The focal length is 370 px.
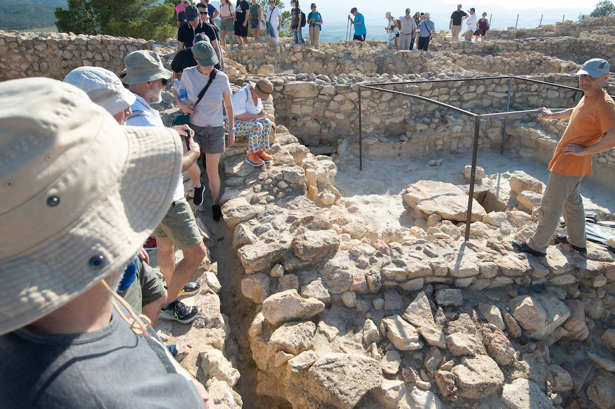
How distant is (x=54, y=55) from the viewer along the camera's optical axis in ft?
30.0

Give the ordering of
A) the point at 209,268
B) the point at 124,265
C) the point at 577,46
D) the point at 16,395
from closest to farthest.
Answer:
the point at 16,395, the point at 124,265, the point at 209,268, the point at 577,46

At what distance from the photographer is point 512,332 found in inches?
133

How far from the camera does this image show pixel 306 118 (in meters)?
7.75

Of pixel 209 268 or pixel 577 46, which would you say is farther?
pixel 577 46

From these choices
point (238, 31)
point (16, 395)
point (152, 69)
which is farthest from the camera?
point (238, 31)

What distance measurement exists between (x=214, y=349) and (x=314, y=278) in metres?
1.05

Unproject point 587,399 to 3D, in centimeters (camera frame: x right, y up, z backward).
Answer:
(262, -182, -344)

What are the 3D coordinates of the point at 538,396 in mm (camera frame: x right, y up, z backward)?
(1902, -1575, -3039)

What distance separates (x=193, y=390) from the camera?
49.8 inches

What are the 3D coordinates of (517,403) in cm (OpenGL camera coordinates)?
(166, -157, -293)

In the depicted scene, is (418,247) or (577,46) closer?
(418,247)

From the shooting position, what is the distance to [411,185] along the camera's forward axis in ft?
21.1

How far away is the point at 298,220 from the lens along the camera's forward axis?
4.03m

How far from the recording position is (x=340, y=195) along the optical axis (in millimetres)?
5799

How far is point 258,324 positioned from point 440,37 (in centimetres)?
1801

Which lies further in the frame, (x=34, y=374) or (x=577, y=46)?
(x=577, y=46)

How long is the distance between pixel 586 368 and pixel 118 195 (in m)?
4.34

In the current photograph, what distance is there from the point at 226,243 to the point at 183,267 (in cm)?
122

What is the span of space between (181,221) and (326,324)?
147 centimetres

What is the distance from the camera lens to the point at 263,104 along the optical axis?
6.30 metres

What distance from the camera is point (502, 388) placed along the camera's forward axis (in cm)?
300

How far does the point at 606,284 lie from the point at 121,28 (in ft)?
71.6
